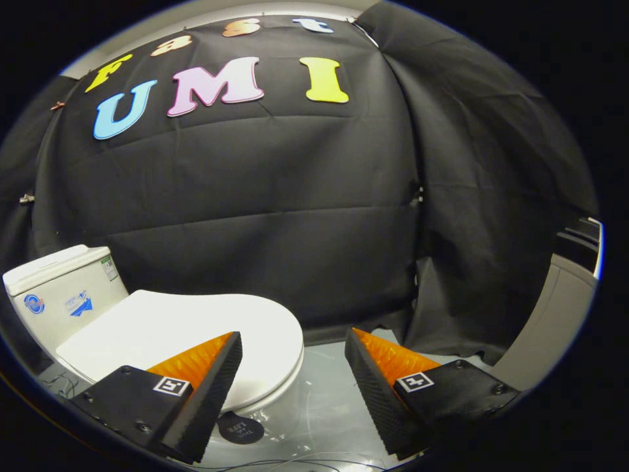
Input: Please identify which of the point at x=145, y=202 and the point at x=447, y=257 is nearest the camera.
Output: The point at x=145, y=202
Input: Please identify which of the point at x=194, y=121 and the point at x=350, y=311 is nearest the camera.
Output: The point at x=194, y=121
Input: Please identify which of the point at x=120, y=160 and the point at x=394, y=277 is nearest the camera.
Output: The point at x=120, y=160
Input: Guess how far the point at x=224, y=241 is from the lens. I need it in cm.
Output: Around 67.3 centimeters
Input: Could you tell me how far apart the point at x=145, y=202 and the point at x=350, y=311 really are in cm?
Output: Around 94.1 centimeters
